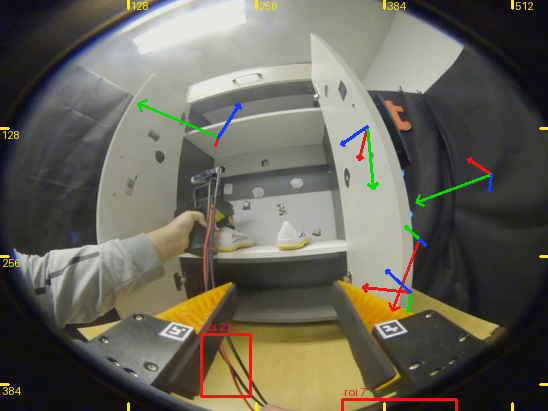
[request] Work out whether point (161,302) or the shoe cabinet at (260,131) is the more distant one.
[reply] the shoe cabinet at (260,131)
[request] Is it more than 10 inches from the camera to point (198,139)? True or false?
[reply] true
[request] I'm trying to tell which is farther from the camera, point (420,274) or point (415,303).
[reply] point (420,274)
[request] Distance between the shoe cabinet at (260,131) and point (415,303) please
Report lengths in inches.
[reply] approx. 38.4 inches
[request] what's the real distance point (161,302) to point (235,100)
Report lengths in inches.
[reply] approx. 31.5 inches
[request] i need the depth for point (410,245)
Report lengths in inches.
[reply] approx. 5.6 inches
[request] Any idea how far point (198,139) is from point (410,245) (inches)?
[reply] approx. 28.0 inches
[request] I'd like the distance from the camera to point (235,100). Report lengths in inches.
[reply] approx. 23.8 inches
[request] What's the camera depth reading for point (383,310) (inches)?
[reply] approx. 3.2 inches
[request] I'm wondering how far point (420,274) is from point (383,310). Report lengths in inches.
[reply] approx. 40.5 inches
